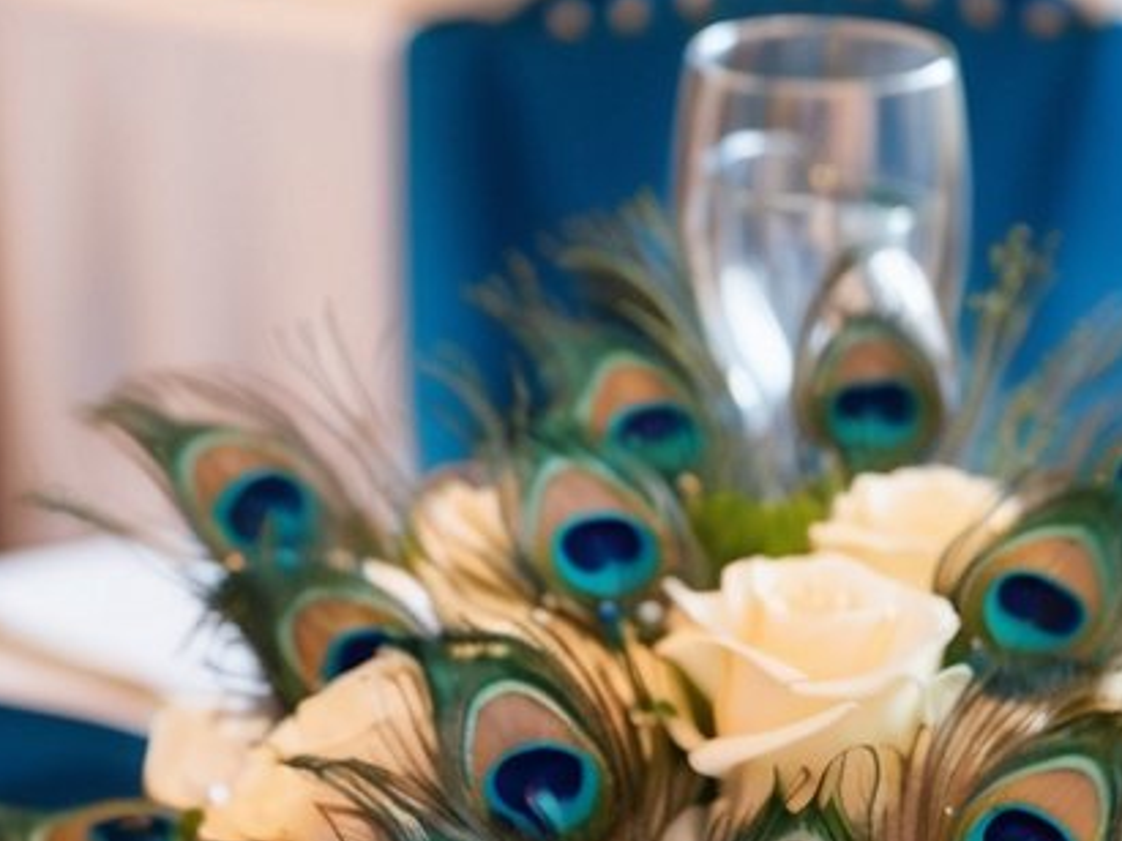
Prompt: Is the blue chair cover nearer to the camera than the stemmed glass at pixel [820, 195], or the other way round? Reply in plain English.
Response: The stemmed glass.

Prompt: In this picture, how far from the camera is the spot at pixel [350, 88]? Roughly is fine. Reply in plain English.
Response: Looks like 2.7 m.

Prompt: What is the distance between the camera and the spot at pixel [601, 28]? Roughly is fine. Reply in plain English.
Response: About 2.5 m from the camera.

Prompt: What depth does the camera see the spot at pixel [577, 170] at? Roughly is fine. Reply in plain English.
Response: The spot at pixel [577, 170] sits about 2.6 m away.

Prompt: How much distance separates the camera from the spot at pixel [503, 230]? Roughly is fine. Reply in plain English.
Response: It's about 2.7 m away.

